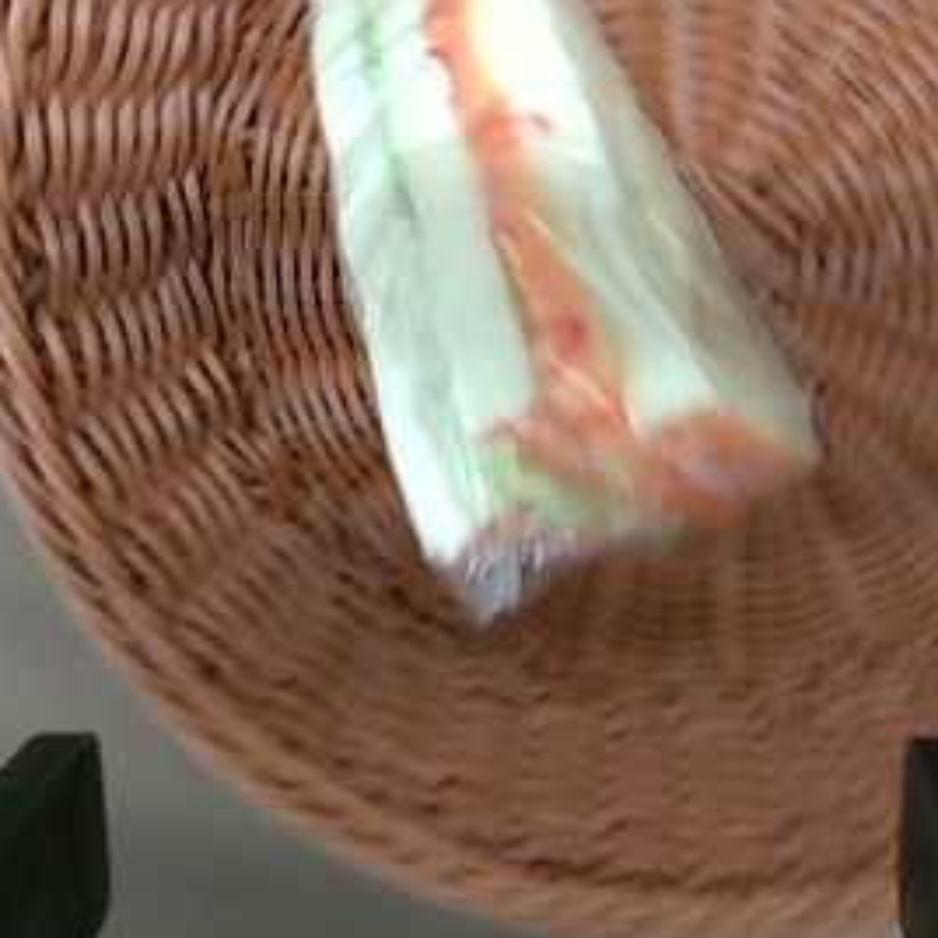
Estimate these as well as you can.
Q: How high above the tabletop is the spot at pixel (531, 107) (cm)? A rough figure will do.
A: Its height is 9 cm.
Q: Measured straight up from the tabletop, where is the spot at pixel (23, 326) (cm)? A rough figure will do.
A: It's 6 cm up.
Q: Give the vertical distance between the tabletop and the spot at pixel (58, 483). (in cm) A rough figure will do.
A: Its height is 6 cm.
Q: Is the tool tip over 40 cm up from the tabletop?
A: no
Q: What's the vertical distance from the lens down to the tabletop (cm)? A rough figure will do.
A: It's 31 cm up.
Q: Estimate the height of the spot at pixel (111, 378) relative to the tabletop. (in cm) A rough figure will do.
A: It's 4 cm up.
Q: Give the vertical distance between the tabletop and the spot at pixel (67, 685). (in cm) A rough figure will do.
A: It's 0 cm up.
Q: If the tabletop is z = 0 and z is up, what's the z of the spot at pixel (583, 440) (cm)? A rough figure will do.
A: It's 13 cm up.
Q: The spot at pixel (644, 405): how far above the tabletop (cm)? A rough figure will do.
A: Its height is 13 cm.
